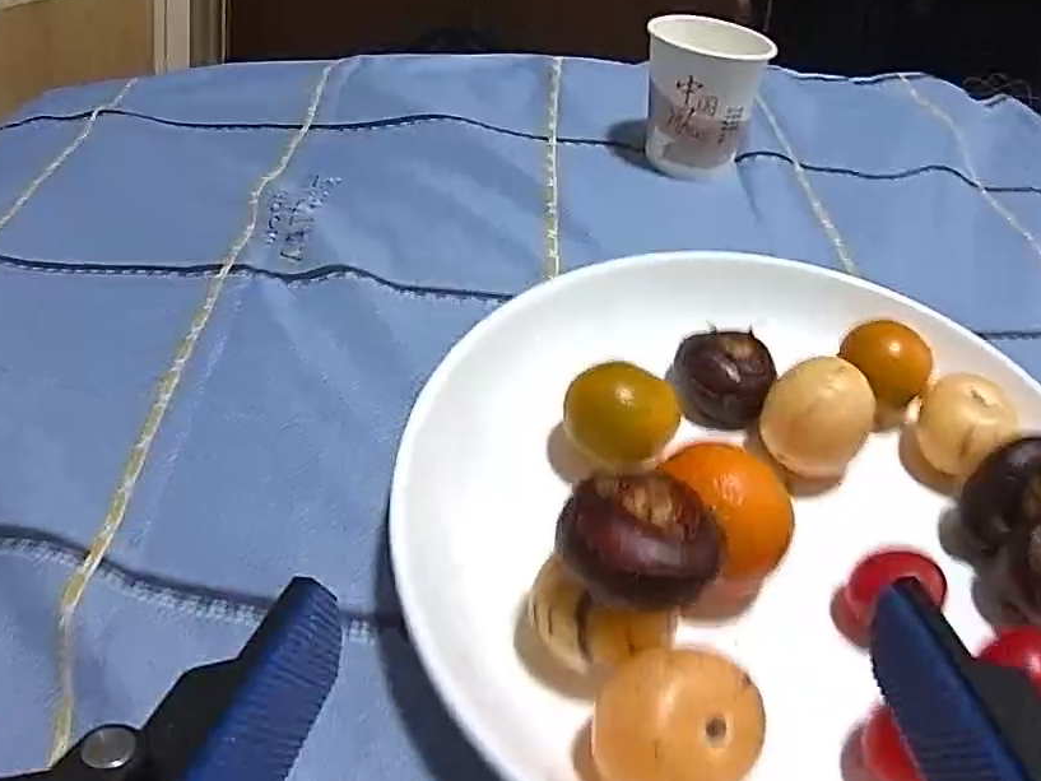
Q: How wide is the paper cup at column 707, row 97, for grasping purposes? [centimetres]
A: 6.1
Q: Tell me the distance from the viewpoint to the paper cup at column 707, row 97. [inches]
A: 16.0
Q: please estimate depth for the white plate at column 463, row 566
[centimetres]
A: 21.4
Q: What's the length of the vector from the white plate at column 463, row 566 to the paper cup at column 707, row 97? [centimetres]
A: 29.8
